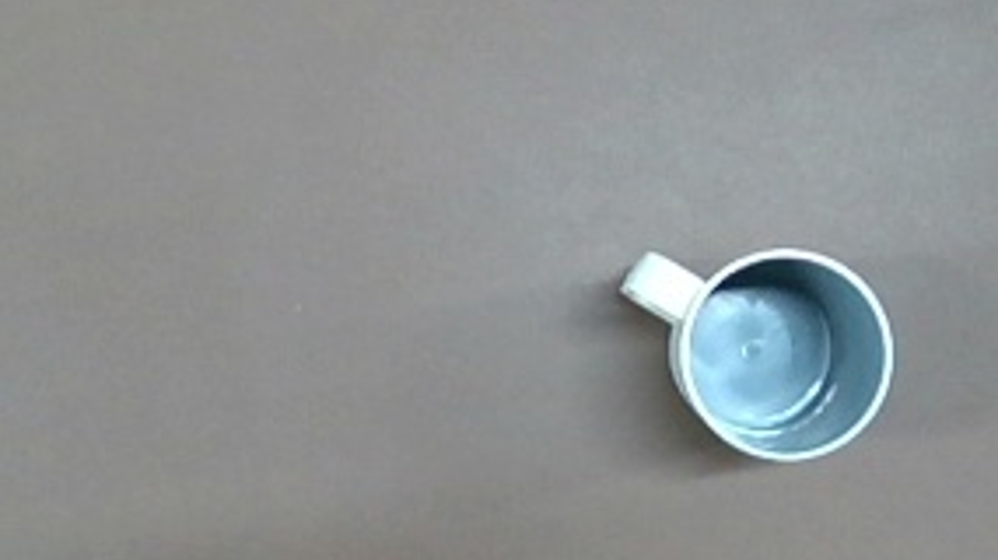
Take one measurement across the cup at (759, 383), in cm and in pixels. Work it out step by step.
Actual span ≈ 8.9 cm
Endpoints: (756, 254), (762, 457)
Span in pixels = √((762 − 756)² + (457 − 254)²) = 203 px
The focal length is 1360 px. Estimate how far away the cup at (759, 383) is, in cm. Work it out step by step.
Distance = focal length × actual span ÷ span in pixels = 1360 × 8.9 ÷ 203 = 59.6 cm
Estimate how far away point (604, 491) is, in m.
0.63
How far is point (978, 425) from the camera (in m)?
0.62
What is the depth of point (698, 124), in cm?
61.0
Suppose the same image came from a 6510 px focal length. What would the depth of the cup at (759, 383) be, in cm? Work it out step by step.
Distance = focal length × actual span ÷ span in pixels = 6510 × 8.9 ÷ 203 = 285.4 cm
